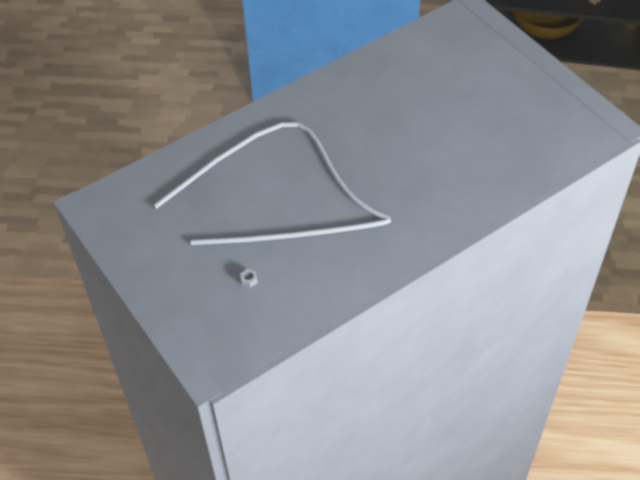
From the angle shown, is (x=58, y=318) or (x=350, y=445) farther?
(x=58, y=318)

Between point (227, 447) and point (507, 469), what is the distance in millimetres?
527

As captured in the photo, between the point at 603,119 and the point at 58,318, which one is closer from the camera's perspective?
the point at 603,119

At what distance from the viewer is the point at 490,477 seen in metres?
1.063

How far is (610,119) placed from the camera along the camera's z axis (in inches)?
28.12

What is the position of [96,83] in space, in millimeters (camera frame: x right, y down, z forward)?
(-576, -403, 2622)

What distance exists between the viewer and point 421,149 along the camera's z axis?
0.702 meters

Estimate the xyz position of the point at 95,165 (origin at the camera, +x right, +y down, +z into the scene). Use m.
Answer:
(-0.542, -0.180, 2.454)

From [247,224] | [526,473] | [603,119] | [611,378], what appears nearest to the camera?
[247,224]

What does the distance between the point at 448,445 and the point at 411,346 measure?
0.767 feet

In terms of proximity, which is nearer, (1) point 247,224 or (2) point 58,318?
(1) point 247,224

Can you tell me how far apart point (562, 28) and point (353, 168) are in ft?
6.701

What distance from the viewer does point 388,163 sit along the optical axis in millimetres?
695

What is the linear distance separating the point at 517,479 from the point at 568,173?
55.2 centimetres

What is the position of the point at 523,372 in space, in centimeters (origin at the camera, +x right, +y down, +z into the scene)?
(17.8, 11.6, 89.1)

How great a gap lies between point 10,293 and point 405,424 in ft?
2.530

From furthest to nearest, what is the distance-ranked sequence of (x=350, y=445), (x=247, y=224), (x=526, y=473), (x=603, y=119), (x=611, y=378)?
(x=611, y=378) > (x=526, y=473) > (x=350, y=445) > (x=603, y=119) > (x=247, y=224)

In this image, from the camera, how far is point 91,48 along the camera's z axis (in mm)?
2701

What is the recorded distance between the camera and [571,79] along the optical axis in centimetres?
73.9

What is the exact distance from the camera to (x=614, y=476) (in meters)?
1.216

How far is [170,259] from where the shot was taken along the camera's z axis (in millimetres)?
650

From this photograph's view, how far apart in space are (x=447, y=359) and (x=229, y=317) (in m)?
0.209

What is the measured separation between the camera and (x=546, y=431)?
125.2cm
